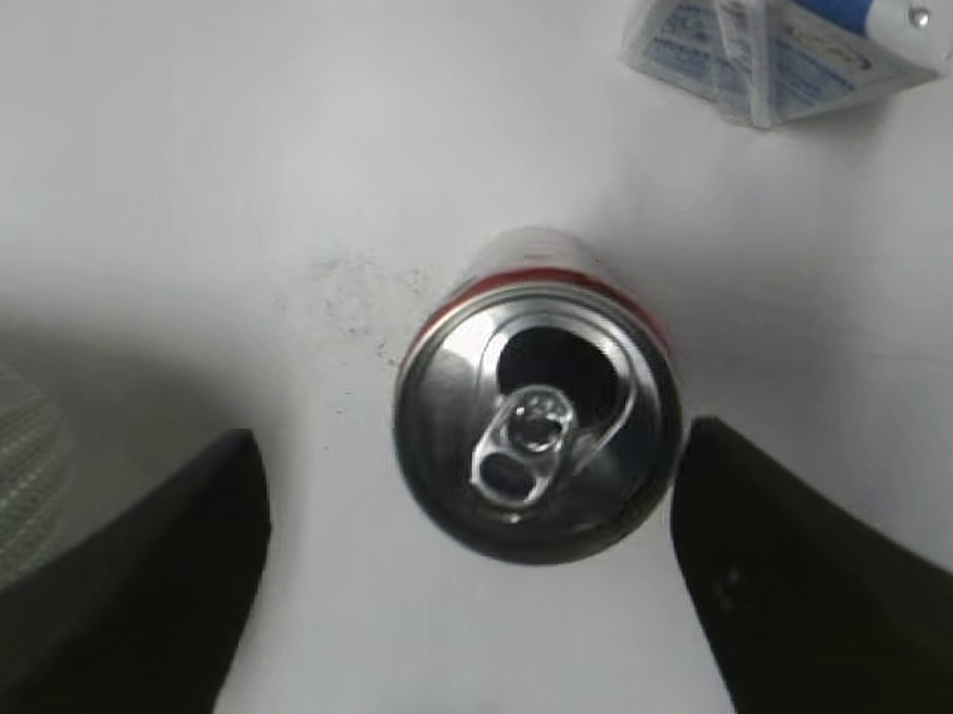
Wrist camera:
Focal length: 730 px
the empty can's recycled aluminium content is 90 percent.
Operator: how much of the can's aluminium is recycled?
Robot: 90 percent of the can's aluminium is recycled.
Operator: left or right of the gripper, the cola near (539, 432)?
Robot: right
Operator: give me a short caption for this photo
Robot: opened drink can seen from above
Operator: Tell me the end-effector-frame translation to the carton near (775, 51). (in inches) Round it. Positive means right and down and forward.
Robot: (3, -2, 4)
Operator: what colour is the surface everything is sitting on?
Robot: it's a pale greyish white.
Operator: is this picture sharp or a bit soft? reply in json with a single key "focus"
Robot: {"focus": "a bit soft"}
